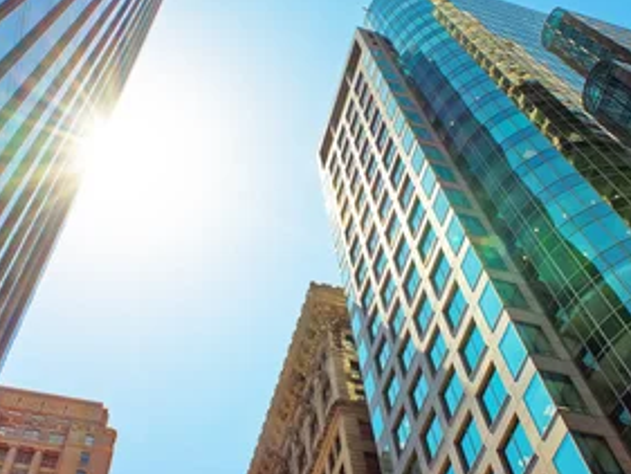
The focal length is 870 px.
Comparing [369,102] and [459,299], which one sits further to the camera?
[369,102]

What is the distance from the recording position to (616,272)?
135ft

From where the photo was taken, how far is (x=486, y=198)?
56220 millimetres

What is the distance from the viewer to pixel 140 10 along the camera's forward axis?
71613 mm

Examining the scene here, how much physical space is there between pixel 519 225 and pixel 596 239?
297 inches

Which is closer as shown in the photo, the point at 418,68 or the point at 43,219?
the point at 43,219

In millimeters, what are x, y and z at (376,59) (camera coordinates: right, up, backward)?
(5625, 16281, -78528)

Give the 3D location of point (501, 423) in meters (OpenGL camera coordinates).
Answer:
(8.80, -8.74, -40.62)

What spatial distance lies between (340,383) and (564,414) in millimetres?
35010

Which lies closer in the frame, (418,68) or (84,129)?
(84,129)

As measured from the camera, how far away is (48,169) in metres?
55.1

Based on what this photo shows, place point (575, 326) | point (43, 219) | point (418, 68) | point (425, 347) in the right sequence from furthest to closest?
point (418, 68)
point (43, 219)
point (425, 347)
point (575, 326)

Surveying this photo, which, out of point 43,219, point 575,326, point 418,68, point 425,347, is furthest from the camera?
point 418,68

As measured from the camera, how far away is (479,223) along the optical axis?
52363 millimetres

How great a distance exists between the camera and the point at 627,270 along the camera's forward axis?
40.5 m

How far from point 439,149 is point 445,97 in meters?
6.09

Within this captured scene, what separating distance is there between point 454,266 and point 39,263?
34664 mm

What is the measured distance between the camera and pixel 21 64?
37.8 m

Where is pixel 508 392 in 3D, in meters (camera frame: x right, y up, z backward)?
(9.24, -7.36, -41.09)

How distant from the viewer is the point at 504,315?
142 feet

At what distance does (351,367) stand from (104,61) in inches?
1257

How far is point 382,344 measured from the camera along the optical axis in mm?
60960

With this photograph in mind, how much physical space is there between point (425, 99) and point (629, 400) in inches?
1502
